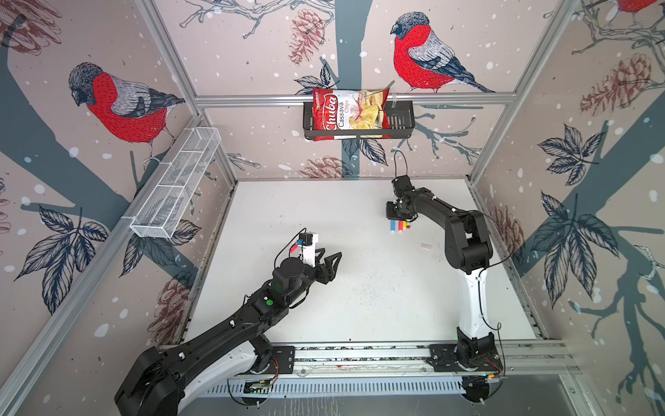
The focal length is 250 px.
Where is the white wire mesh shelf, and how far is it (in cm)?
(184, 166), 84.8 cm
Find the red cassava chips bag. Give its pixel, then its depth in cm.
(340, 115), 89.6 cm
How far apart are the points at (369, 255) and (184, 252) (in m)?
0.677
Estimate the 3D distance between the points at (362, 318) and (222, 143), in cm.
92.2
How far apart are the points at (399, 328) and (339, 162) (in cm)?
74.5
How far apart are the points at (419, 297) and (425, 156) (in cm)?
64.7
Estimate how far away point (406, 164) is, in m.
0.976
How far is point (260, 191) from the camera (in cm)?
120.3
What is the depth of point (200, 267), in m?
0.999
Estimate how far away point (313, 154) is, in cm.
118.5
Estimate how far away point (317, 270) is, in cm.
68.8
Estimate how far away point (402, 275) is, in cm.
92.7
